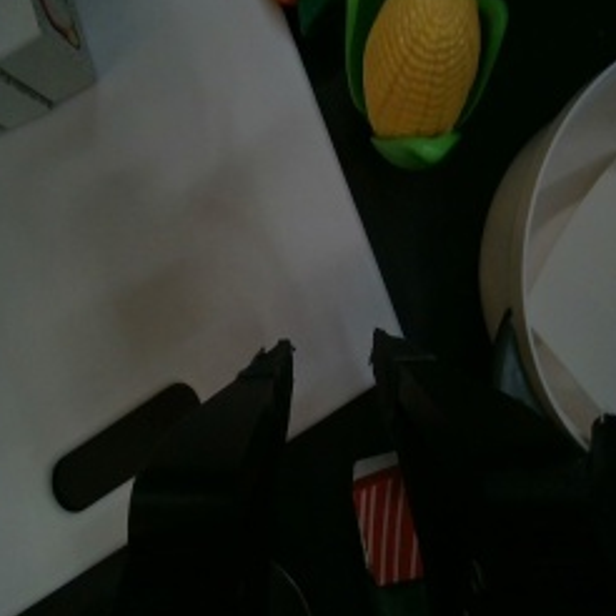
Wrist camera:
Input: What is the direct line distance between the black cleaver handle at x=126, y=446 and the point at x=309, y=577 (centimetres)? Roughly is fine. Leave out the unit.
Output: 10
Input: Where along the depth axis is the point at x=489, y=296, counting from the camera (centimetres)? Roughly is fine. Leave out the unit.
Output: 17
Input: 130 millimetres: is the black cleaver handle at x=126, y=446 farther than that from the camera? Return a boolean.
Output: True
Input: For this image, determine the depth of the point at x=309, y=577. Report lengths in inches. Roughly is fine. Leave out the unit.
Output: 8
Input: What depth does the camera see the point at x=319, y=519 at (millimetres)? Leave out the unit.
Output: 192
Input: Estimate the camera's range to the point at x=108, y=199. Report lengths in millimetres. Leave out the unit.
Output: 190
